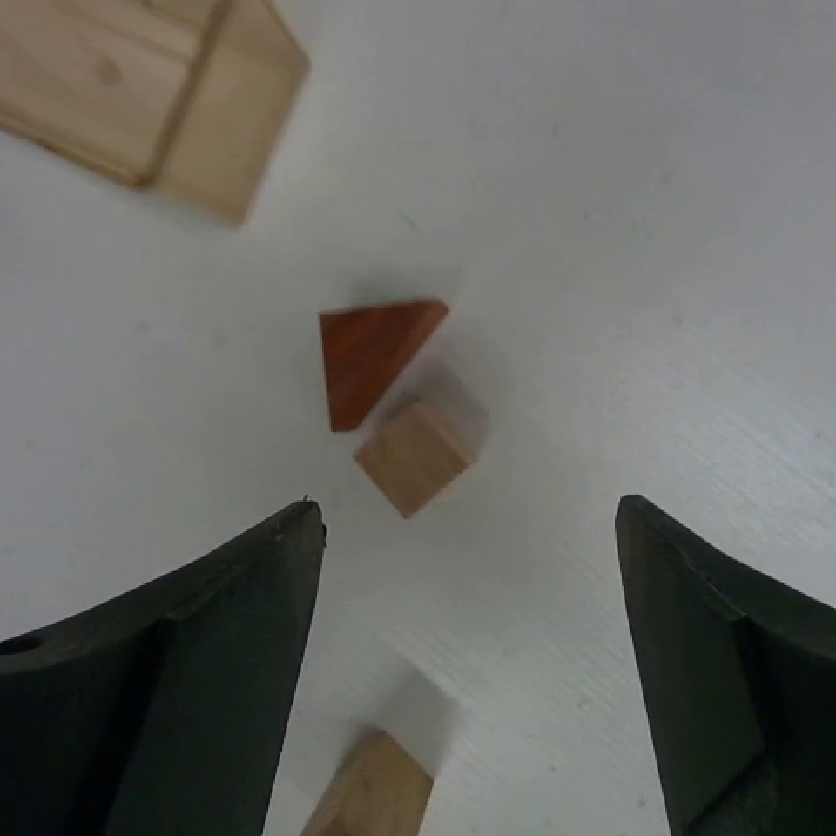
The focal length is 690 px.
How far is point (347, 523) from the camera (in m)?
0.27
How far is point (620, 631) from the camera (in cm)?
26.0
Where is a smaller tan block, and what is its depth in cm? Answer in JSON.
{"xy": [413, 457], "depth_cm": 23.6}
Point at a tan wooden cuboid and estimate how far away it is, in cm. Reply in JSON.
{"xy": [14, 61], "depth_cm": 27.4}
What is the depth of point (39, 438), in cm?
28.0
